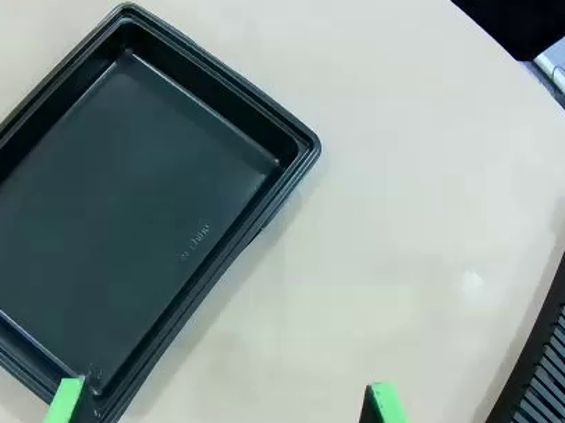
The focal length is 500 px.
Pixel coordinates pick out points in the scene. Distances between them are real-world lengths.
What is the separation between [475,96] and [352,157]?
4.76 inches

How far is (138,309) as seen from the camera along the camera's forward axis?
245 mm

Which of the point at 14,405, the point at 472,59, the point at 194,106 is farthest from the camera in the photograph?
the point at 472,59

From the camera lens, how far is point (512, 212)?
0.330 m

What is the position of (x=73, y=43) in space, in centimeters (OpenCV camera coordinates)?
(-12.4, -10.5, 27.3)

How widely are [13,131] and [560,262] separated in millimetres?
370

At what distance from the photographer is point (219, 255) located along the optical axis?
24.5 cm

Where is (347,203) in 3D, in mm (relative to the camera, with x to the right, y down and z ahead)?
(39, -5, 295)

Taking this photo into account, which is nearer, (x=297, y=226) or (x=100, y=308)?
(x=100, y=308)

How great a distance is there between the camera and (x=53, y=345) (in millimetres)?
229

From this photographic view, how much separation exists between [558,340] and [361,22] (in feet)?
0.834

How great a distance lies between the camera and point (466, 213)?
317 millimetres

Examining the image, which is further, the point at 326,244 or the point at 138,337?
the point at 326,244

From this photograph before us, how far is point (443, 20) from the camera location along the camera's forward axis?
356mm

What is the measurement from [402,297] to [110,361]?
0.563 feet

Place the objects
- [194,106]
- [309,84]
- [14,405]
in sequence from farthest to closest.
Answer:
[309,84], [194,106], [14,405]

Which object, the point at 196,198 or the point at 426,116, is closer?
the point at 196,198

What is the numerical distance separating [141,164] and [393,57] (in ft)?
0.616

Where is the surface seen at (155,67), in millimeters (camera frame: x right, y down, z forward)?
(-73, -86, 279)

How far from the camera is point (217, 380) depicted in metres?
0.251

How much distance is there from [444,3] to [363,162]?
0.169 m

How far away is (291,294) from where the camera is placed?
27.2cm

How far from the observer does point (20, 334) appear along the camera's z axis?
0.223 meters
